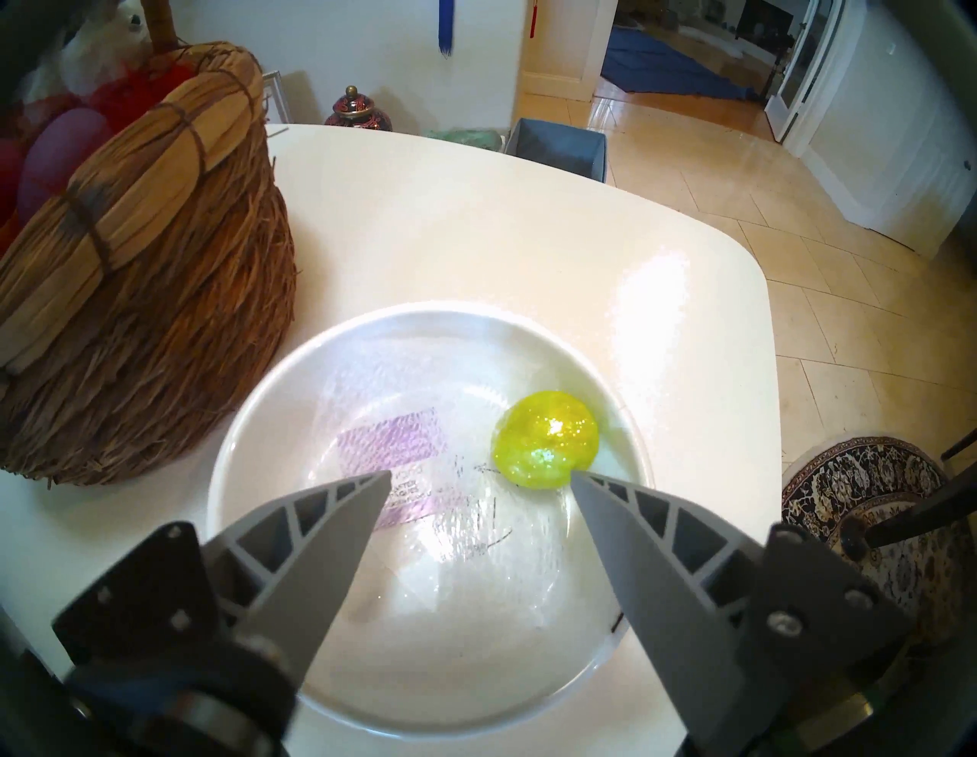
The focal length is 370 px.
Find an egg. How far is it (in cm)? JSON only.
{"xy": [546, 445], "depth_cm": 12.5}
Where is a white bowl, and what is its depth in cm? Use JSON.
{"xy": [253, 423], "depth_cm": 11.9}
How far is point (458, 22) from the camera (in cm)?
97.0
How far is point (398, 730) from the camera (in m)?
0.075
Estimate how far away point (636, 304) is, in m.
0.224
